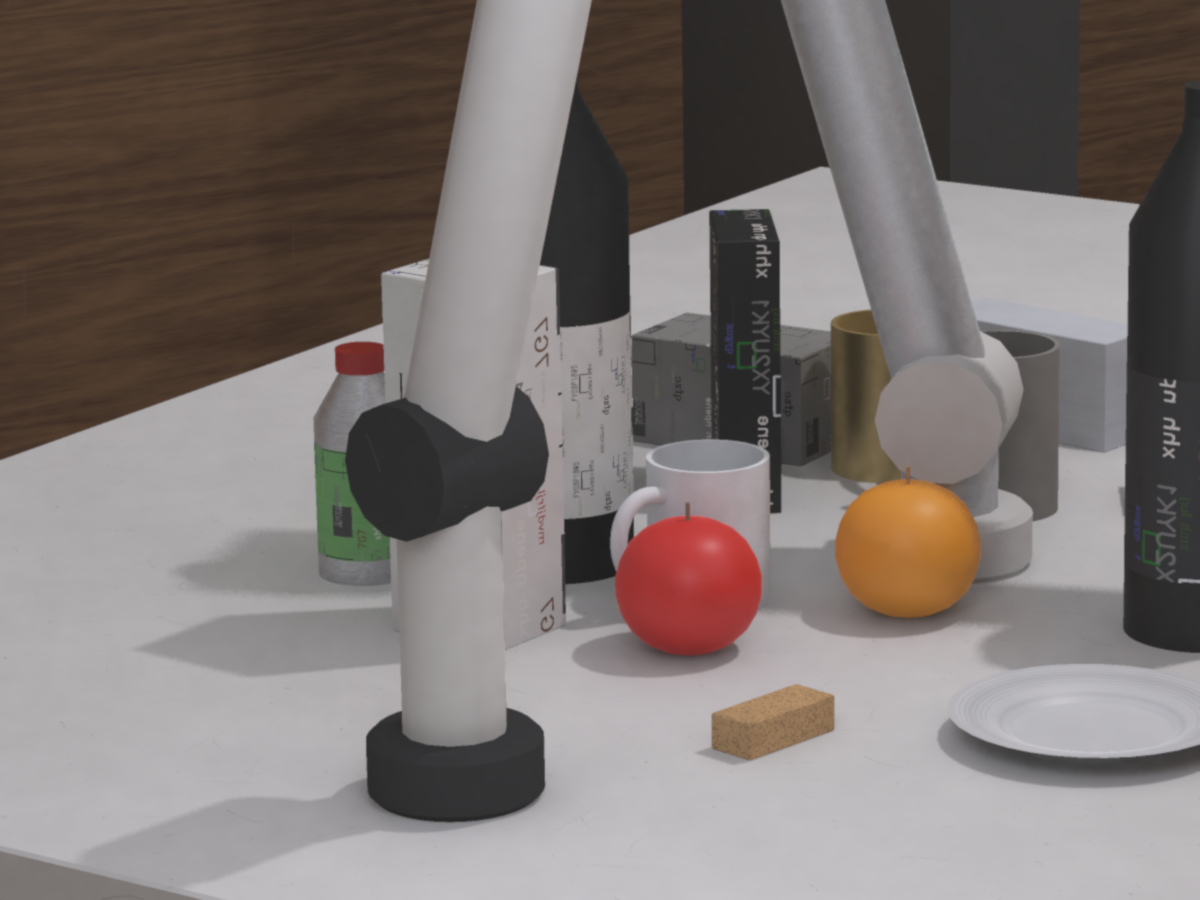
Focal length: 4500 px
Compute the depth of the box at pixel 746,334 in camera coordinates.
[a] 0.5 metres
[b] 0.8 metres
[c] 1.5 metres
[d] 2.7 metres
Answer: [d] 2.7 metres
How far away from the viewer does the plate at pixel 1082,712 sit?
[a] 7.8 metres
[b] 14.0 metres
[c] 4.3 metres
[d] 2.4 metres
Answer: [d] 2.4 metres
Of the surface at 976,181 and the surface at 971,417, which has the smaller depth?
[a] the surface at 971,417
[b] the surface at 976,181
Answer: [a] the surface at 971,417
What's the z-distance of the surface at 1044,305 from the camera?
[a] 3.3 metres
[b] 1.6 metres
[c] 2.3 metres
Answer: [a] 3.3 metres
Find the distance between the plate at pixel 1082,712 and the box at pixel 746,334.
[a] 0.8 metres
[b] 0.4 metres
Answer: [b] 0.4 metres
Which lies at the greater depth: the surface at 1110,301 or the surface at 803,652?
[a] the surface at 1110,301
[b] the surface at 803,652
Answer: [a] the surface at 1110,301
